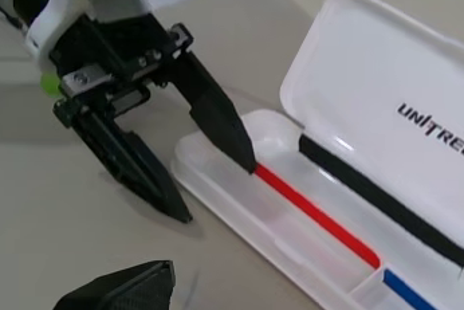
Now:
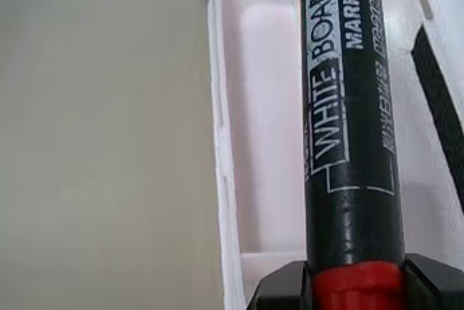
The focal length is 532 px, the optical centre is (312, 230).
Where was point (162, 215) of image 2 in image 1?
out of view
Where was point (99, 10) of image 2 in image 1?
out of view
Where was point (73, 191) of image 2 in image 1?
out of view
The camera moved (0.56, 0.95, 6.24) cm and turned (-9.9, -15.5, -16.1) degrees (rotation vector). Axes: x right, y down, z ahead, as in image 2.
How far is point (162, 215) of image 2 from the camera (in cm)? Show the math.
Match in image 1: out of view, so can't triangulate
Estimated depth: about 16.4 cm
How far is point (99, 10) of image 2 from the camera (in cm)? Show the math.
Match in image 1: out of view, so can't triangulate
Estimated depth: about 20.2 cm
